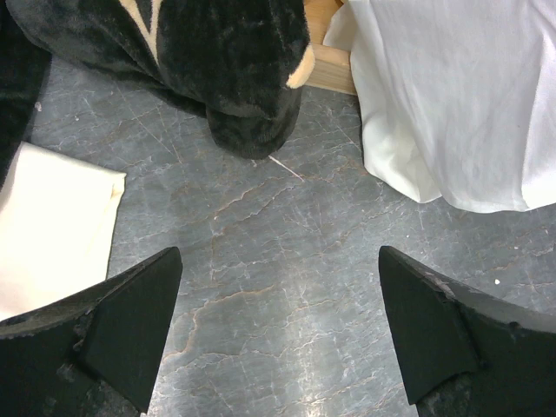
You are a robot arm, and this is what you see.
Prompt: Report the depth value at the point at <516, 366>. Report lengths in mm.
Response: 61 mm or so.

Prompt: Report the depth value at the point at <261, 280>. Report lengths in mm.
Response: 340 mm or so.

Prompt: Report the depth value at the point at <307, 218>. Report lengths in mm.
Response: 362 mm or so.

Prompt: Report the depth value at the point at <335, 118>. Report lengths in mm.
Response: 389 mm or so.

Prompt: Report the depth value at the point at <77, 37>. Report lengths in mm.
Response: 259 mm or so.

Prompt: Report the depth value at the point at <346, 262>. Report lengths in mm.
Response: 366 mm or so.

